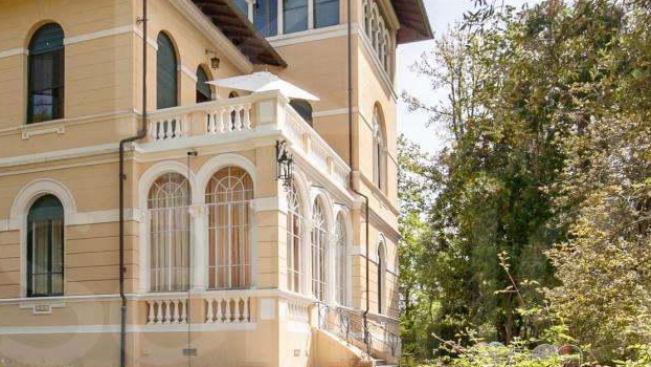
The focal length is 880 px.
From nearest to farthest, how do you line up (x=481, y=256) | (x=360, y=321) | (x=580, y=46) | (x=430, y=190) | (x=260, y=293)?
1. (x=580, y=46)
2. (x=260, y=293)
3. (x=360, y=321)
4. (x=481, y=256)
5. (x=430, y=190)

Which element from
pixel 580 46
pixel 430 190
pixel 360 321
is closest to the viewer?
pixel 580 46

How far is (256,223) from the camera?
15.6 meters

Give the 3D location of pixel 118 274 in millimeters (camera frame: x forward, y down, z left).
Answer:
(16173, 1665, 3815)

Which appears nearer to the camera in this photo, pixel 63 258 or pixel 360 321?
pixel 63 258

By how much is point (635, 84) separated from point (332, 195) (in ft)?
41.0

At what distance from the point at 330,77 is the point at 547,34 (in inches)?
574

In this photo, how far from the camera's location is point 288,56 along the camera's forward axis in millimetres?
22828

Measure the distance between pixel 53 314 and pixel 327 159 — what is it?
6.68 m

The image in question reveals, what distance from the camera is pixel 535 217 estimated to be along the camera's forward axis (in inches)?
999

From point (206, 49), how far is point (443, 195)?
463 inches

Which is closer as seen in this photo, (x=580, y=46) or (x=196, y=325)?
(x=580, y=46)

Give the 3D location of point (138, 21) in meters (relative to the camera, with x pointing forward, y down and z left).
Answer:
(16.54, -3.09, 3.57)

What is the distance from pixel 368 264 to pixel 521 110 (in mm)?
14948

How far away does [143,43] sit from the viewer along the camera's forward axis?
16708 mm

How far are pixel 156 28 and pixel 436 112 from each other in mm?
15162

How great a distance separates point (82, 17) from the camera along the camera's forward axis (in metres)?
16.9

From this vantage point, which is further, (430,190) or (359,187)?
(430,190)

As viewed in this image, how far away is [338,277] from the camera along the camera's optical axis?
20.5 m

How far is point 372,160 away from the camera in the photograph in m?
24.5

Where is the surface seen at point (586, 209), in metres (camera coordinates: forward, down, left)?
(13.81, 0.38, -4.01)

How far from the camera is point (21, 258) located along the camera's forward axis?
55.9 ft

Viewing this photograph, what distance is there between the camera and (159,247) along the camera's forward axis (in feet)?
53.7
